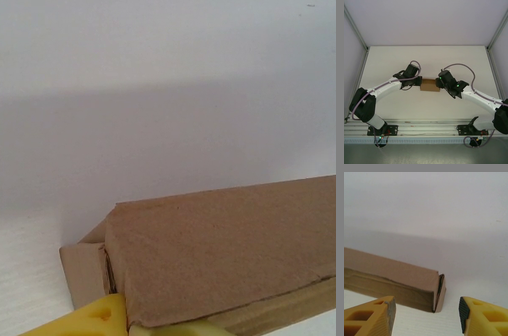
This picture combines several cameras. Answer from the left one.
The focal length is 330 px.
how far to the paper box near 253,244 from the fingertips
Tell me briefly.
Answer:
Straight-line range from the fingertips to the paper box near 253,244: 4.2 cm.
